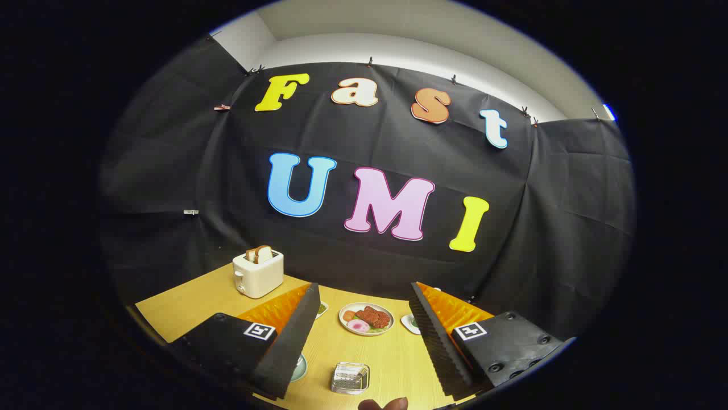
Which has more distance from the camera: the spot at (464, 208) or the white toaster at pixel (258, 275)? the spot at (464, 208)
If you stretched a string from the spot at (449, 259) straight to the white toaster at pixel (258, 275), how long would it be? 81.6cm
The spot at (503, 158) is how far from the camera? 71.7cm
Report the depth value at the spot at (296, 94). 73.5cm
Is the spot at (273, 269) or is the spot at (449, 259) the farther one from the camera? the spot at (449, 259)
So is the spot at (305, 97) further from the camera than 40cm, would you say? yep
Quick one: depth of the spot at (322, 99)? 73.5cm
